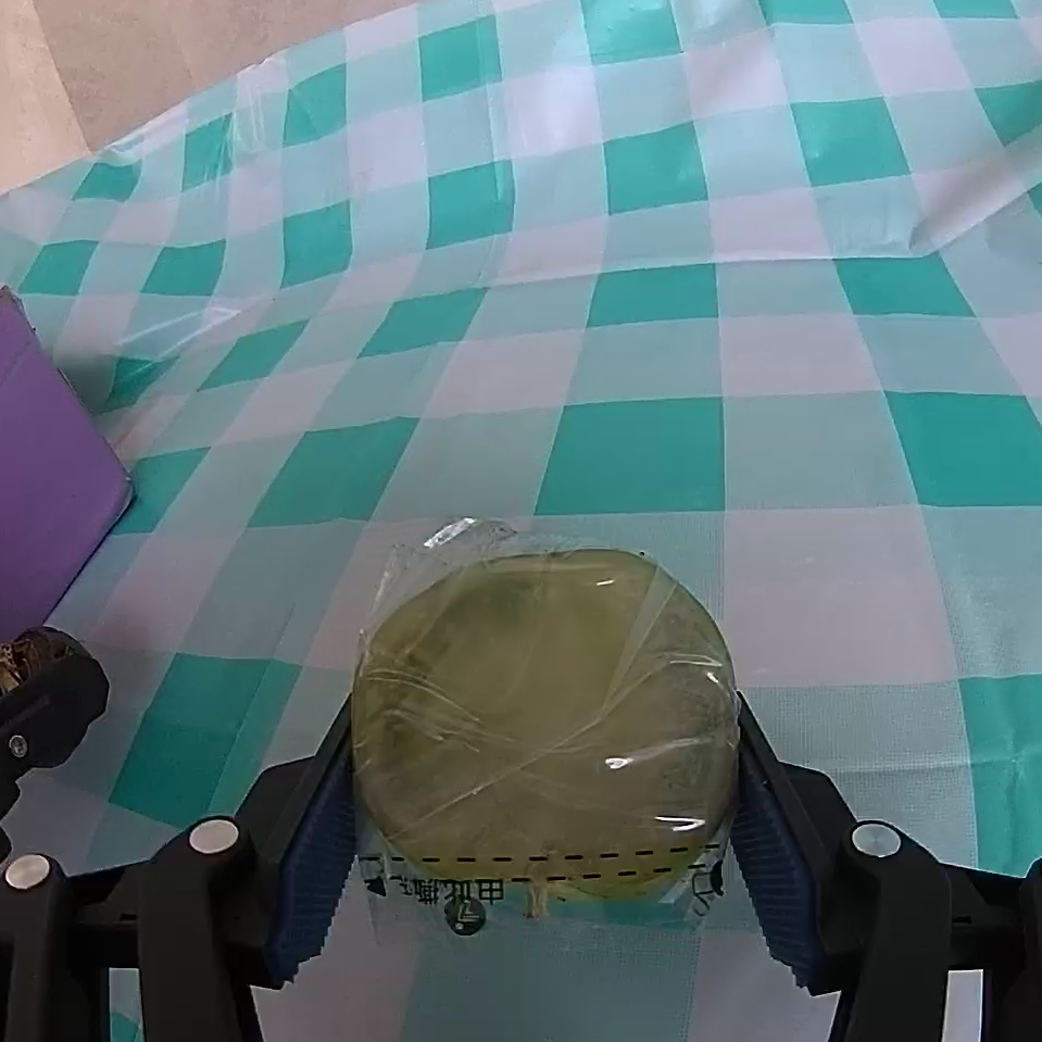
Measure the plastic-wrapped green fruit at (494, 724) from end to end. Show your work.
Real size ≈ 5.9 cm
Opposite edges: (352, 724), (736, 724)
Size in pixels = 736 − 352 = 384 px
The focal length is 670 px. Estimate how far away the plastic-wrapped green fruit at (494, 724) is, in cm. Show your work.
Depth = focal length × real size / size in pixels = 670 × 5.9 / 384 = 10.3 cm
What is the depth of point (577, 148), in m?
0.35
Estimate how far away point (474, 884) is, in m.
0.09
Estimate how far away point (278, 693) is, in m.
0.17
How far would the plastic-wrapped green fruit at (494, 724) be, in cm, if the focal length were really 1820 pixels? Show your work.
Depth = focal length × real size / size in pixels = 1820 × 5.9 / 384 = 28.0 cm
